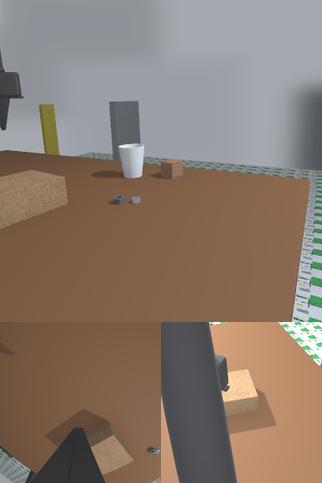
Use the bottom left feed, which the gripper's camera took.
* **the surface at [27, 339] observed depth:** 234 mm
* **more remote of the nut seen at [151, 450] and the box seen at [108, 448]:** The nut
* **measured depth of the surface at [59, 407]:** 298 mm
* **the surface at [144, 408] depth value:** 280 mm
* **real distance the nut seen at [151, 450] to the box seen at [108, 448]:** 232 mm
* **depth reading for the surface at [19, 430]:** 345 mm
